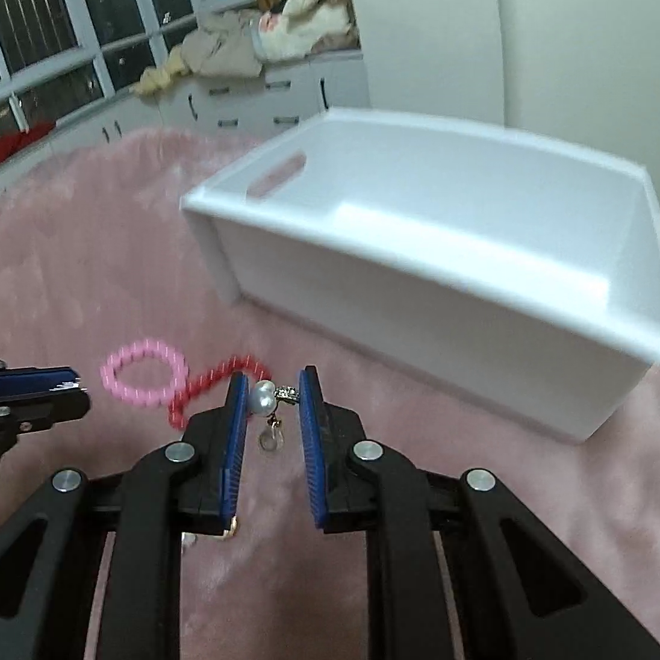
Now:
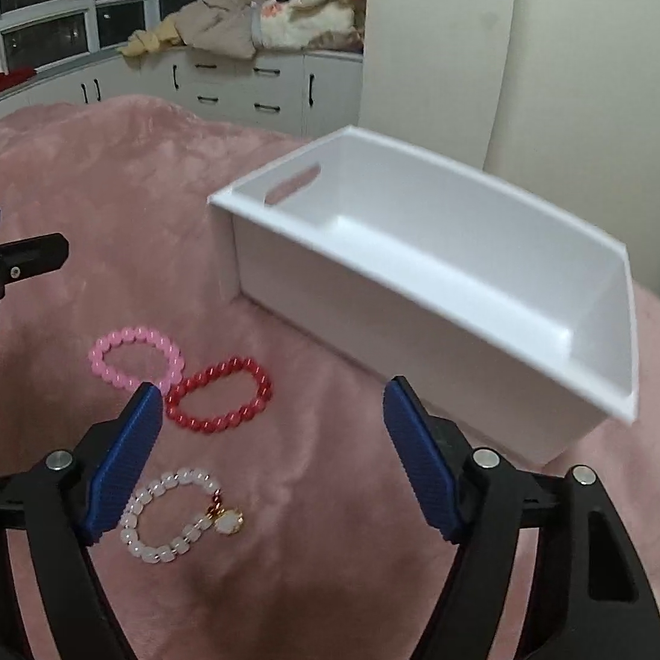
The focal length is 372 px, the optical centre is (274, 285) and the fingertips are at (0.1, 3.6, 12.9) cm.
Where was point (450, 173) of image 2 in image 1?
[440, 132]
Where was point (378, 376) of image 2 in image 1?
[385, 360]
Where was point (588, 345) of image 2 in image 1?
[626, 289]
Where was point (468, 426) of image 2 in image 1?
[490, 403]
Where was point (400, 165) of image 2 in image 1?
[384, 135]
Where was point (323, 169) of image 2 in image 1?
[308, 157]
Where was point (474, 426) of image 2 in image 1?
[499, 401]
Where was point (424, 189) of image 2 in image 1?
[415, 155]
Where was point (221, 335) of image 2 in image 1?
[223, 339]
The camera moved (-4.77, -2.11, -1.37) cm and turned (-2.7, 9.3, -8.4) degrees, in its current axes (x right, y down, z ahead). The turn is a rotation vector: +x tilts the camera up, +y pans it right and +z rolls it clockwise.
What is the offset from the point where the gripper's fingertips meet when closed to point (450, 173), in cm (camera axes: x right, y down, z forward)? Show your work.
In image 1: (440, 132)
Lens distortion: large, but it mostly cancels out here
Without the rotation = (440, 132) rotated by (2.7, -9.3, 8.4) degrees = (395, 142)
Parallax in x = 395 - 450 = -55 px
Pixels from centre = 395 - 274 = 121 px
Depth = (focal length · move right - pixels from centre · move ahead) / parallax = (372 · (-4.77) - 121 · (-1.37)) / (-55) = (-1774.44 - (-165.77)) / (-55) = -1608.67 / (-55) = 29.2 cm
Right of the camera ≈ 15.6 cm
Down from the camera ≈ -10.0 cm
Offset = (right, down, depth) - fingertips = (15.6, -10.0, 29.2) - (0.1, 3.6, 12.9) = (15.5, -13.6, 16.3) cm
Between the fingers? no
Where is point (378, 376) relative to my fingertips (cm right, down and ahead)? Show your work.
In image 1: (385, 360)
Lens distortion: small
Without the rotation = (385, 360) rotated by (2.7, -9.3, 8.4) degrees = (311, 350)
Parallax in x = 311 - 378 = -67 px
Pixels from centre = 311 - 274 = 37 px
Depth = (focal length · move right - pixels from centre · move ahead) / parallax = (372 · (-4.77) - 37 · (-1.37)) / (-67) = (-1774.44 - (-50.69)) / (-67) = -1723.75 / (-67) = 25.7 cm
Right of the camera ≈ 7.5 cm
Down from the camera ≈ 6.6 cm
Offset = (right, down, depth) - fingertips = (7.5, 6.6, 25.7) - (0.1, 3.6, 12.9) = (7.4, 3.0, 12.8) cm
Between the fingers? no
